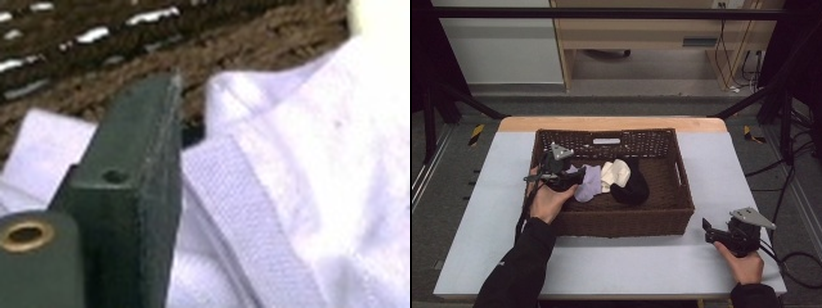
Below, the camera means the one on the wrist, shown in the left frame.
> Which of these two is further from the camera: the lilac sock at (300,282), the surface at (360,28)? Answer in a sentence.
Of the lilac sock at (300,282) and the surface at (360,28), the camera is farther from the surface at (360,28).
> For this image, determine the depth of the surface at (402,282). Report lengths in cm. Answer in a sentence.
The surface at (402,282) has a depth from the camera of 16.2 cm.
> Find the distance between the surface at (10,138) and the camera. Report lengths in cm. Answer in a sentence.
In camera coordinates, the surface at (10,138) has a depth of 21.6 cm.
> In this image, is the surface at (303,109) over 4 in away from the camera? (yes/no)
yes
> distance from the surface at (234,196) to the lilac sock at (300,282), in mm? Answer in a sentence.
In the real scene, the surface at (234,196) and the lilac sock at (300,282) are separated by 25 mm, point to point.
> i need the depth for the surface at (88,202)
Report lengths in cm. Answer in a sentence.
Measured from the camera, the surface at (88,202) is 7.6 cm away.
